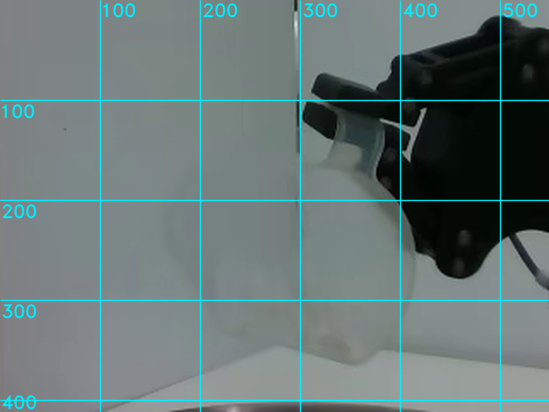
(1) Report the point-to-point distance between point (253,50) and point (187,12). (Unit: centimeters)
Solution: 10.6 centimetres
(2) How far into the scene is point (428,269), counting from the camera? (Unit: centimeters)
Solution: 94.3 centimetres
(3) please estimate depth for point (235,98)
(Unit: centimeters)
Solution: 90.6 centimetres
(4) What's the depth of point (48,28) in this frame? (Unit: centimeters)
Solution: 70.2 centimetres
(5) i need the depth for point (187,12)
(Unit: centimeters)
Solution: 84.2 centimetres
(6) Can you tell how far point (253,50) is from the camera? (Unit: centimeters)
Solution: 93.2 centimetres
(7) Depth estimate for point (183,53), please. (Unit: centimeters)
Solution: 83.9 centimetres
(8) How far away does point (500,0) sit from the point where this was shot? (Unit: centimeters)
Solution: 88.9 centimetres
